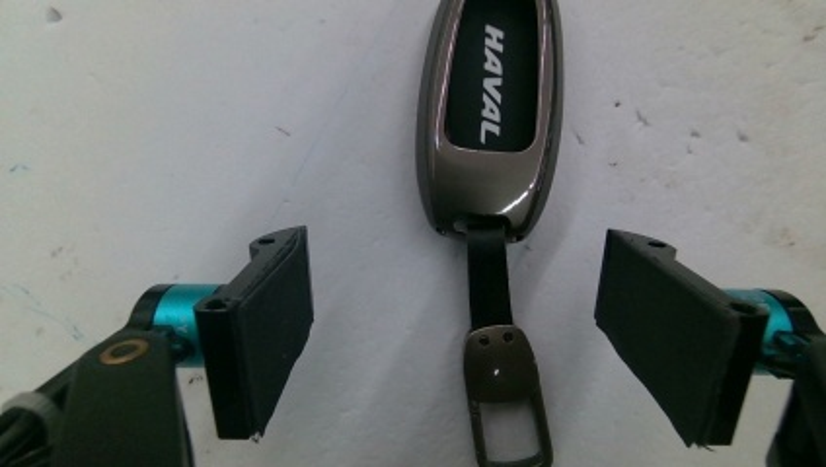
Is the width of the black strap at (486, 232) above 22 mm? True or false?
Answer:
false
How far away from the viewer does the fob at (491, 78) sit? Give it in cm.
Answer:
roughly 11.9 cm
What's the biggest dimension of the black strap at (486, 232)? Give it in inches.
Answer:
roughly 1.1 in
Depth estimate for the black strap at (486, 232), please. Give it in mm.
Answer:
roughly 115 mm
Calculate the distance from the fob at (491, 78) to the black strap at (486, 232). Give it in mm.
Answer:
roughly 44 mm
